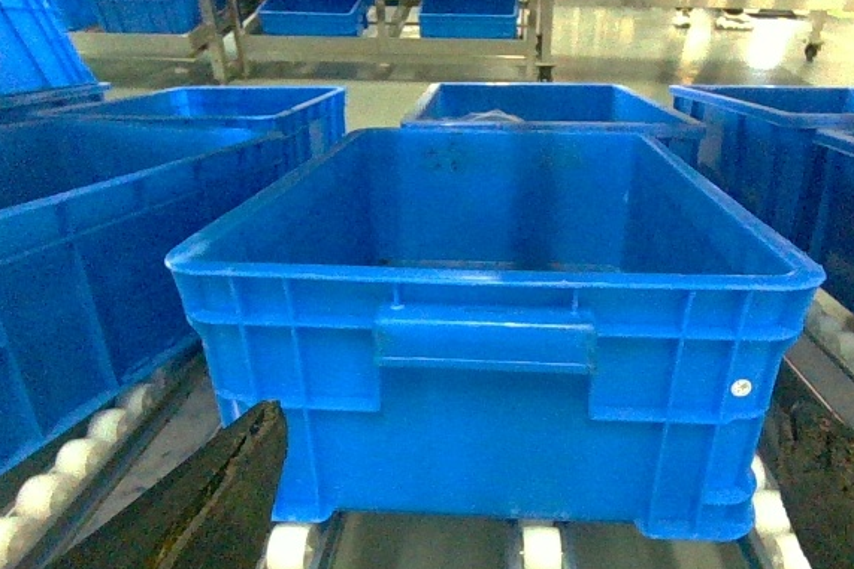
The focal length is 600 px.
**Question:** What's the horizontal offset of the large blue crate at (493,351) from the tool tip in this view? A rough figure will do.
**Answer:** 2 mm left

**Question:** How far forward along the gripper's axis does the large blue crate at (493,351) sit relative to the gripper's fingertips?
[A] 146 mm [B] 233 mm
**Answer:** [A]

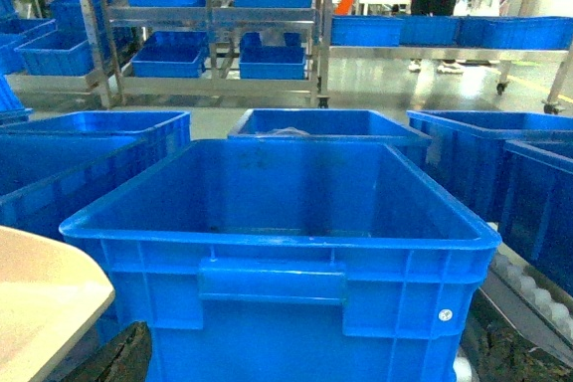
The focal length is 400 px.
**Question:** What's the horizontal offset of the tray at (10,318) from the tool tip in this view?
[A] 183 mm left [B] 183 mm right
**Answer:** [A]

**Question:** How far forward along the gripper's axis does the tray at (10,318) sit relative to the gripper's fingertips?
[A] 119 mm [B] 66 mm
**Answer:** [A]

